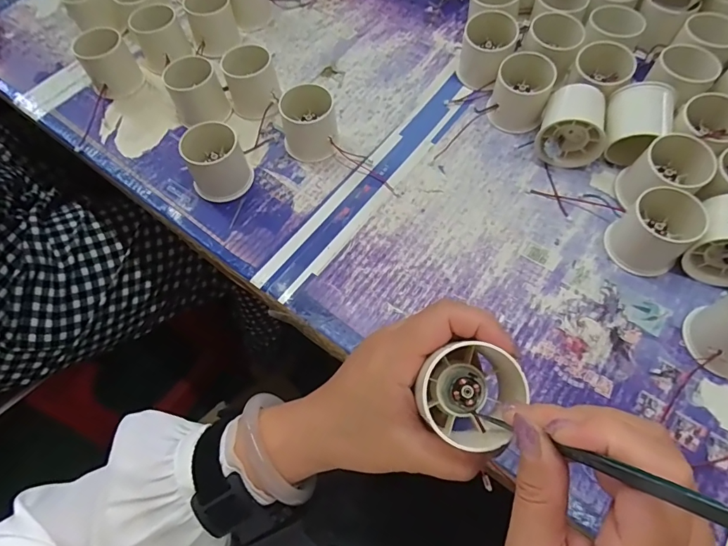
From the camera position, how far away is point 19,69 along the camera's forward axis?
0.524 m

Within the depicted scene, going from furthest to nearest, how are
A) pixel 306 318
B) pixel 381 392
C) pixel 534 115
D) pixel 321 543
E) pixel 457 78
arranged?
1. pixel 457 78
2. pixel 534 115
3. pixel 306 318
4. pixel 321 543
5. pixel 381 392

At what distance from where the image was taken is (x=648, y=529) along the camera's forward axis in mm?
143

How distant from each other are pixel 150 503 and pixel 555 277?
1.087 ft

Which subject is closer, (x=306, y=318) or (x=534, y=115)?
(x=306, y=318)

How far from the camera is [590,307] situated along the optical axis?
0.353 metres

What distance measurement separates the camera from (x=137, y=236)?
59.7 centimetres

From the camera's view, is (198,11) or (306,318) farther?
(198,11)

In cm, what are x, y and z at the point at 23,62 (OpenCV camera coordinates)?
(-40.6, -25.0, 52.6)

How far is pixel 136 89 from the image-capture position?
1.628 feet

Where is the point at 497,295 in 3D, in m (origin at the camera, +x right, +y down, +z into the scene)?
(0.110, 0.019, 0.364)

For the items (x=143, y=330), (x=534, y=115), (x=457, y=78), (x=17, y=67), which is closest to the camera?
(x=534, y=115)

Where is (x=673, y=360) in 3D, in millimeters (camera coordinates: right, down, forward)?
(232, 66, 331)

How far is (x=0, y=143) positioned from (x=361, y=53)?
566mm

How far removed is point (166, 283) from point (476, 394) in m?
0.527

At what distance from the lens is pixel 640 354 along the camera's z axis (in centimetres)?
33.5

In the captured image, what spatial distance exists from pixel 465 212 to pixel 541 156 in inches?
3.52

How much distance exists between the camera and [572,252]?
37.6 centimetres

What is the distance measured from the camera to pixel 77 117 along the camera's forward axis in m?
0.477

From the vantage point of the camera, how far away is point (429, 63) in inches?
19.18

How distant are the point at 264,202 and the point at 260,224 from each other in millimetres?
24

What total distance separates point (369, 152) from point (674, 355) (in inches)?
12.28

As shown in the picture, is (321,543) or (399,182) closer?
(321,543)
